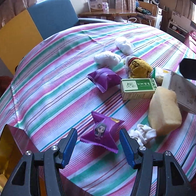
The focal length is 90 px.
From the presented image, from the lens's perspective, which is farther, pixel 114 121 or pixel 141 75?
pixel 141 75

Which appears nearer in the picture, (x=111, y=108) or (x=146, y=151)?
(x=146, y=151)

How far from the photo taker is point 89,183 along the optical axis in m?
0.102

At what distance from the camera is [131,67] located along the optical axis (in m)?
0.170

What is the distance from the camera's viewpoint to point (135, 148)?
72 mm

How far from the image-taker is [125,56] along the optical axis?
0.810 feet

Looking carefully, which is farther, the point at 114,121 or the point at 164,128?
the point at 114,121

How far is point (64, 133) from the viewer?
0.503 ft

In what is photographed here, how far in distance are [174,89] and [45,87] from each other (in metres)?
0.283

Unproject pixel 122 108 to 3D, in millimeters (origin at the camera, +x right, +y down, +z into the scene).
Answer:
(46, 20, 168)

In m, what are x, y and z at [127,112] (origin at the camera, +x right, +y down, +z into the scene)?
(0.055, 0.026, 0.163)

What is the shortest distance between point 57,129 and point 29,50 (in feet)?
2.479

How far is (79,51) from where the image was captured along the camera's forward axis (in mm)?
275

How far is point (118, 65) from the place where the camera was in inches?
9.03

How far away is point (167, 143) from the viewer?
0.120 m

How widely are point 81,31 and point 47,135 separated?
374 mm

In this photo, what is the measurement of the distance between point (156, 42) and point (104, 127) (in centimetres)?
42.2
